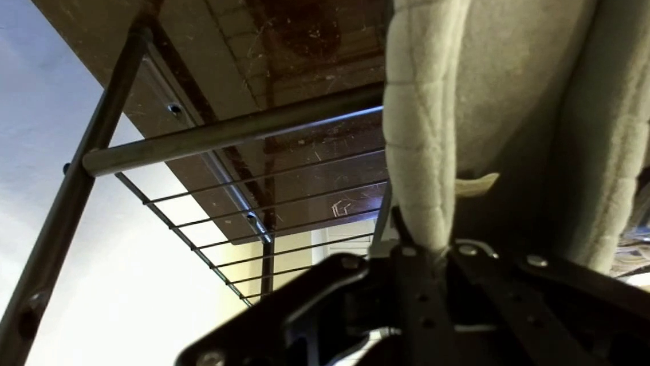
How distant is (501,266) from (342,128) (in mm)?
326

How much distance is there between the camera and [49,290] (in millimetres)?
199

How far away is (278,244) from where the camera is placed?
599mm

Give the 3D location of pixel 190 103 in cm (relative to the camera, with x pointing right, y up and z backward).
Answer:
(-12.6, 7.4, -40.0)

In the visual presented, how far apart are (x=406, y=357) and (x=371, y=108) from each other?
0.159m

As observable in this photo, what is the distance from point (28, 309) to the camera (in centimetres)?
18.9

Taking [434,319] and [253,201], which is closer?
[434,319]

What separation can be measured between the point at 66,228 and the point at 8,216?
1.436 feet

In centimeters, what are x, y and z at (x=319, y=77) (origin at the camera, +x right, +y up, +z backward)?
(-0.5, 9.6, -38.3)

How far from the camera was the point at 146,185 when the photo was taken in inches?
32.11

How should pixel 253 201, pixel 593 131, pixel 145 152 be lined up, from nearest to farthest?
pixel 593 131, pixel 145 152, pixel 253 201

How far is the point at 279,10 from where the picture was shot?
332 millimetres

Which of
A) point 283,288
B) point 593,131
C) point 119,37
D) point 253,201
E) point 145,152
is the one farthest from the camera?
point 253,201

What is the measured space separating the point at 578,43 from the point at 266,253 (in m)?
0.467

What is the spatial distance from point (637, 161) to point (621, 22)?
42 mm

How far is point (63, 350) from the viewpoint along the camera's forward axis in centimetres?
59.2

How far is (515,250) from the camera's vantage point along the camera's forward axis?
163 millimetres

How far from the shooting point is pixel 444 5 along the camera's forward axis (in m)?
0.106

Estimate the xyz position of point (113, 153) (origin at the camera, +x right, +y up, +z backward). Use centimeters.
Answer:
(-11.7, 1.7, -23.7)

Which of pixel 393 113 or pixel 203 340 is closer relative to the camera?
pixel 203 340

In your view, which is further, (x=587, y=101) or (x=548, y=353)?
(x=587, y=101)

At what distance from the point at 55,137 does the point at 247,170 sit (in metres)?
0.378

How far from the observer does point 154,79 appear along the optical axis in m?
0.348
